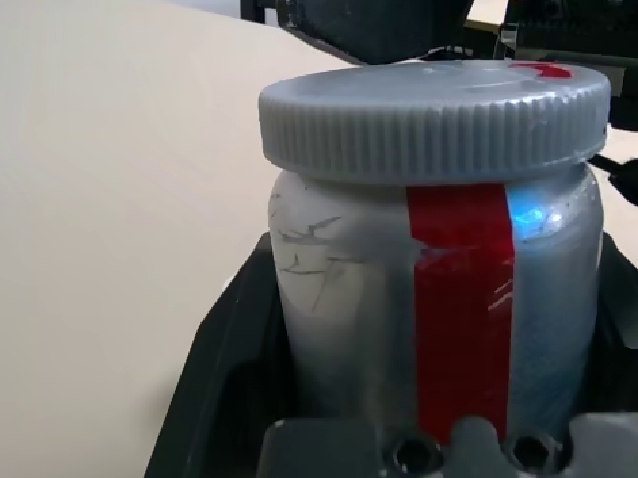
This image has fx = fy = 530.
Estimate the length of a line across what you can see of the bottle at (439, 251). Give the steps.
Physical size ≈ 4.9 cm
Edges: (274, 251), (599, 251)
Size in the image = 599 - 274 = 325 px
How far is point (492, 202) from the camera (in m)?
0.07
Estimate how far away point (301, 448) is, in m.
0.06
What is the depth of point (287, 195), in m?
0.08
